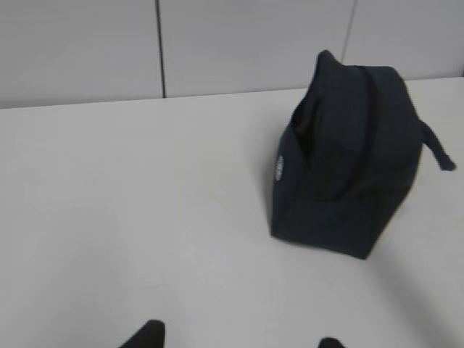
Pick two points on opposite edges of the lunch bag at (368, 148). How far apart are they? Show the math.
True span ≈ 22.7 cm
Endpoints: (341, 253), (390, 66)
Span in pixels = √((390 − 341)² + (253 − 66)²) = 193 px
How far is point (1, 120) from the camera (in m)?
0.61
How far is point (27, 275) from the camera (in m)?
0.39
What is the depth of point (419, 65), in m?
0.82
